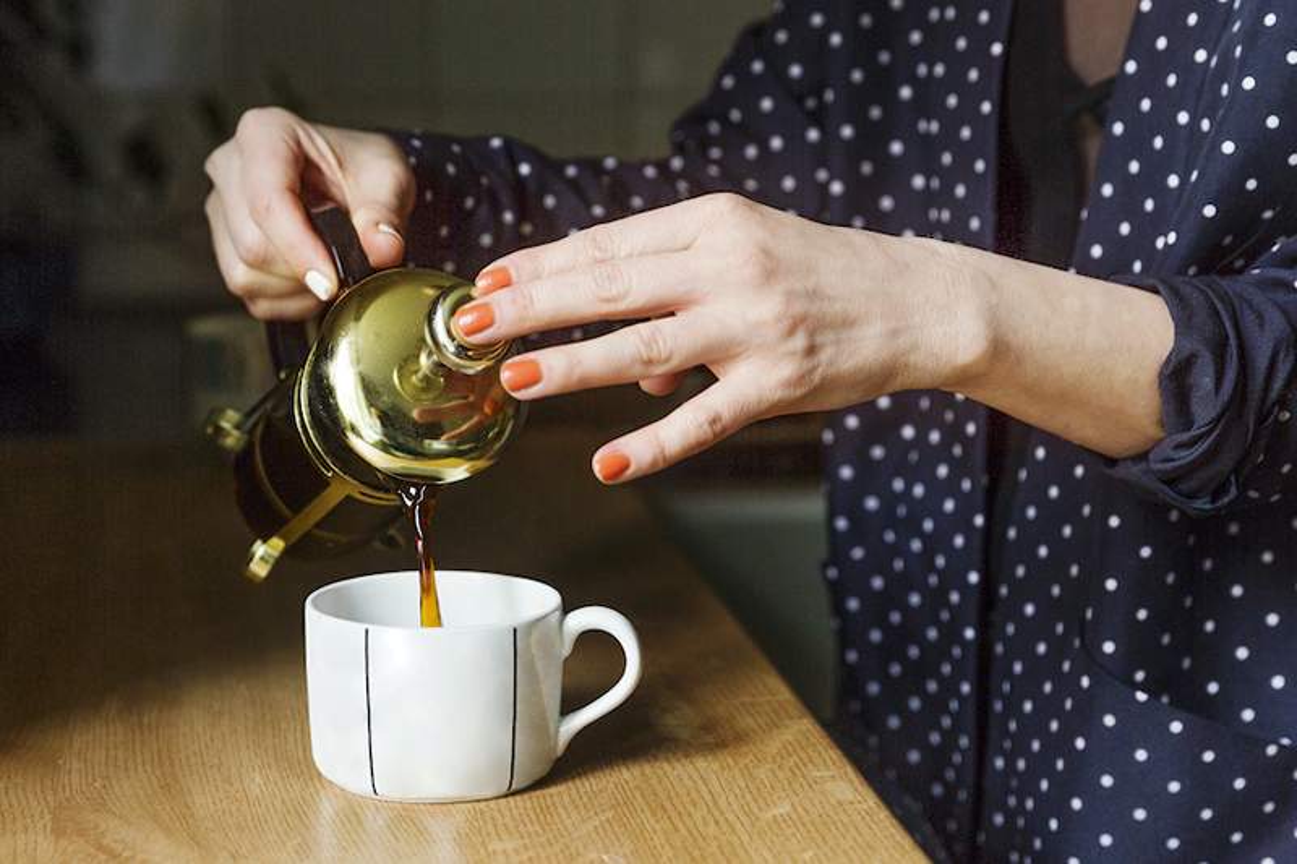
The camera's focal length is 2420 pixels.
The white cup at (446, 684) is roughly 8 cm across.
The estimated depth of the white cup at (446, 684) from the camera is 81 cm.
